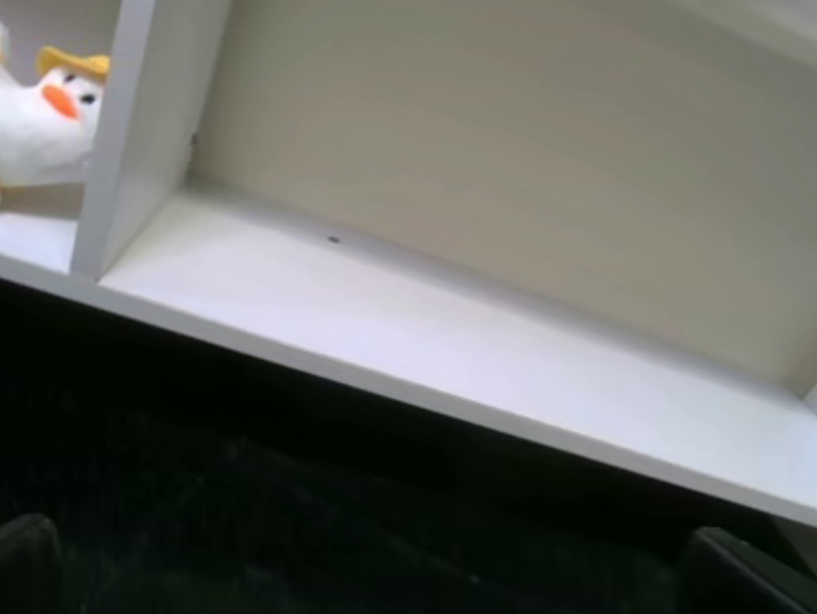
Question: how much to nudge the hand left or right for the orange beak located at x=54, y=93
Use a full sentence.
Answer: The sideways correction needed to align the end effector with the orange beak located at x=54, y=93 is 156 millimeters left.

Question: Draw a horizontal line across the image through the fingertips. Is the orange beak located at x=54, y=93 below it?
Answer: No.

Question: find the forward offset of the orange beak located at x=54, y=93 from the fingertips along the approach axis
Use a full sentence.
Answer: In the gripper's forward direction, the gap from the tips to the orange beak located at x=54, y=93 measures 250 millimeters.

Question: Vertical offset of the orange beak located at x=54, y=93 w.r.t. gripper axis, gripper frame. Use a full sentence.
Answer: Seen from the wrist camera, the orange beak located at x=54, y=93 sits off the gripper axis vertically, at 29 millimeters up.

